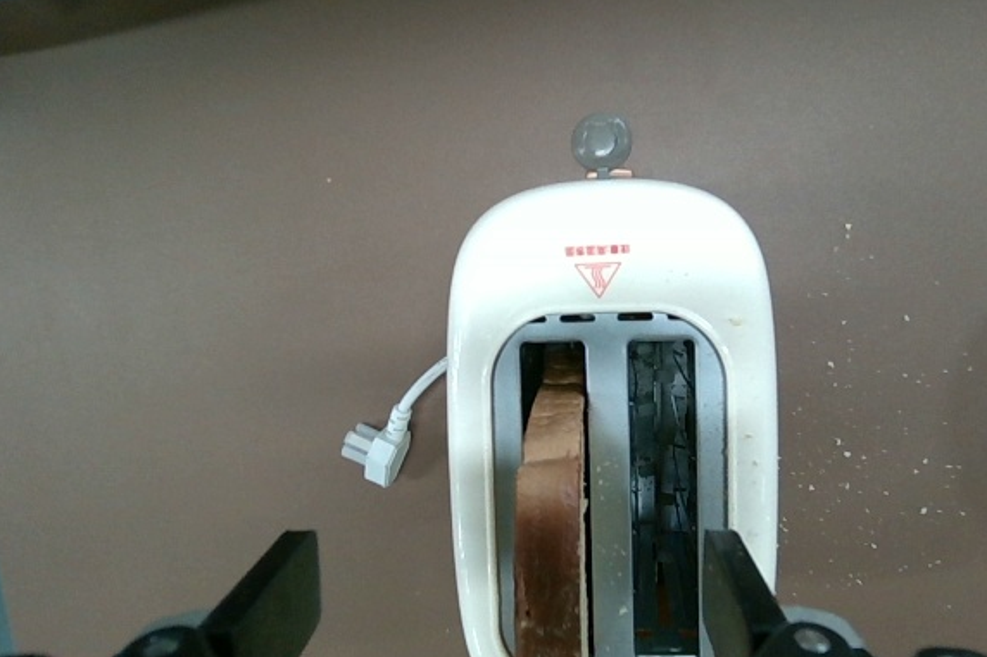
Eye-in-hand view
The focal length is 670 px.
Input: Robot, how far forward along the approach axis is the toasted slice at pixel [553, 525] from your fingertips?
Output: 23 mm
